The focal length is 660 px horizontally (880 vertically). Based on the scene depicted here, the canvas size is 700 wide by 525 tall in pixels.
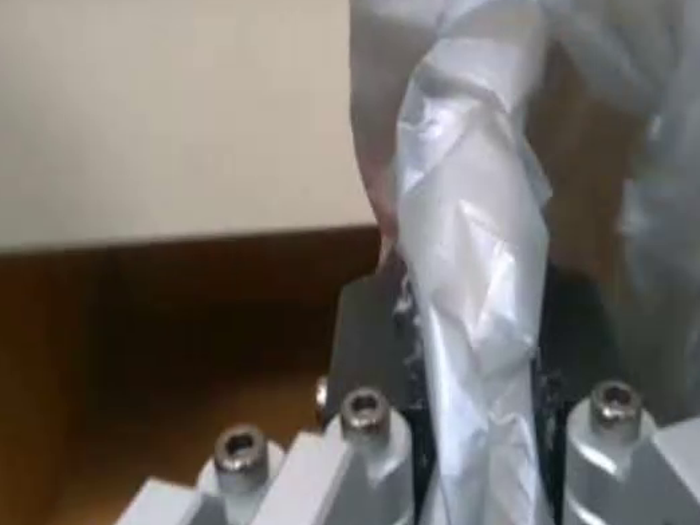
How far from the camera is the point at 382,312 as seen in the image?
0.400 feet

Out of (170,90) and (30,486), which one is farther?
(30,486)

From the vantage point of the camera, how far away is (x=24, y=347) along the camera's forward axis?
1.597ft

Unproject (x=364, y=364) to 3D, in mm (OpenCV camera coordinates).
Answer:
(3, 13, 112)

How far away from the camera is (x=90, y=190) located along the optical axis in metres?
0.34

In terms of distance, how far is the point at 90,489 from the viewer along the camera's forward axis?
52.9 centimetres

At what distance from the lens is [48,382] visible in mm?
521

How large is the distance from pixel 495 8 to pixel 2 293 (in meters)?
0.43

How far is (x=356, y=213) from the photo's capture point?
0.35m

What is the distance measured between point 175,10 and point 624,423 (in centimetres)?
26.8

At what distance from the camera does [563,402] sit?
0.326ft

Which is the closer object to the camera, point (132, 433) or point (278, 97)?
point (278, 97)

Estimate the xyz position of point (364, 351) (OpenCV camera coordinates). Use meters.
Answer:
(0.003, 0.012, 0.115)

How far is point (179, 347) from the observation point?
0.65 metres

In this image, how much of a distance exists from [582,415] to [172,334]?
0.60 meters

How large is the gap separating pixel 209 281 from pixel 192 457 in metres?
0.18
